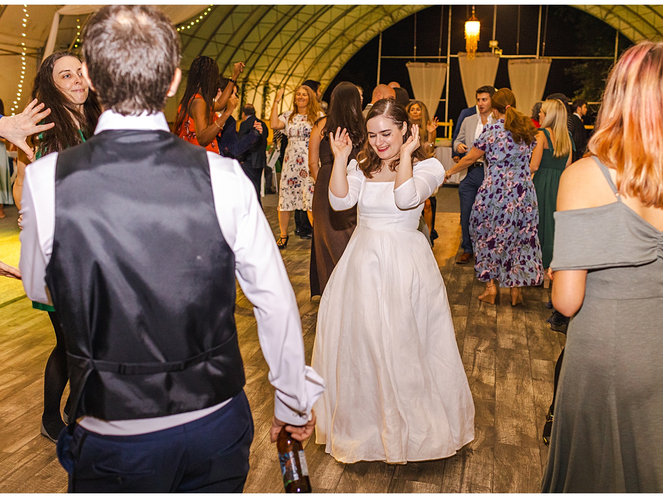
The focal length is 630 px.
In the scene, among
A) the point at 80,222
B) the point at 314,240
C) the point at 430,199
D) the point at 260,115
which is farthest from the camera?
the point at 260,115

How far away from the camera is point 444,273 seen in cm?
569

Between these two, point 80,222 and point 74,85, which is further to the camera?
point 74,85

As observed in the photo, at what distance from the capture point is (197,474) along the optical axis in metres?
1.32

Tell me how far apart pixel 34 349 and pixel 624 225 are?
340cm

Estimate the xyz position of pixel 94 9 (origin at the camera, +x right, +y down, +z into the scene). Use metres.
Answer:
(-2.63, -2.65, 7.09)

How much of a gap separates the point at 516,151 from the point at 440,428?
285cm

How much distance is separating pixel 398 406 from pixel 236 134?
311 cm

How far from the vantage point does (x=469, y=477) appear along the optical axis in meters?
2.43

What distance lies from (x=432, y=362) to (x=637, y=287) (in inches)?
42.0

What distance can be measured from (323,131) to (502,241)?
1650 mm

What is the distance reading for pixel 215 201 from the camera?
1206 mm

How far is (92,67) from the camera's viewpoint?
1.18 metres

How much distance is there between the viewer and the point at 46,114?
2.10 meters

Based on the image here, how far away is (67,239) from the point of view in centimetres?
117

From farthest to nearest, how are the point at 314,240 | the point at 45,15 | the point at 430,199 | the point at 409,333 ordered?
the point at 45,15 > the point at 430,199 > the point at 314,240 > the point at 409,333

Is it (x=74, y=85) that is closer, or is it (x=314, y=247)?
(x=74, y=85)

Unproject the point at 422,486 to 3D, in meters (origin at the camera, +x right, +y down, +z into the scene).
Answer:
(0.34, 0.89, 2.37)

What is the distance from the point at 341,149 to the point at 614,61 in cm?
1713

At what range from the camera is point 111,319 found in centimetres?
121

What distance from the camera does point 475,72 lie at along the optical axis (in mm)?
16232

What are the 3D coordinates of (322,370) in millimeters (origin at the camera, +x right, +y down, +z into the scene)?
(-35, 494, 2593)

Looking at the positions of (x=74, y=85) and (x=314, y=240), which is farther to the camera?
(x=314, y=240)
